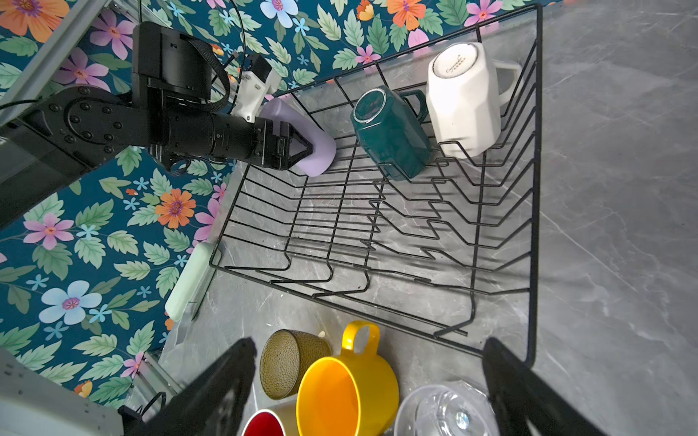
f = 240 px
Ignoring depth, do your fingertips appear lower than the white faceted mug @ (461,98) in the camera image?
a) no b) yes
b
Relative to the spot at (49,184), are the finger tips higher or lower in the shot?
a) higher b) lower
b
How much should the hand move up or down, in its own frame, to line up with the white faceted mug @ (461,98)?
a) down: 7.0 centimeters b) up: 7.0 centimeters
b
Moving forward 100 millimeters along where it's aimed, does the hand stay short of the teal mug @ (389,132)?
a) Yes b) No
a
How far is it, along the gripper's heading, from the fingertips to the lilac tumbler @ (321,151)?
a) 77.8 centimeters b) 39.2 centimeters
b
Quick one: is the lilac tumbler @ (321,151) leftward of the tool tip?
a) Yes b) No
a
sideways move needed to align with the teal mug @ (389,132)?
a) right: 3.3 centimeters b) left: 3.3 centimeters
a
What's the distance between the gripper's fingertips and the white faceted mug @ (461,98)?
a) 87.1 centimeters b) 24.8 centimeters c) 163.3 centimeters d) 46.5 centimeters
b
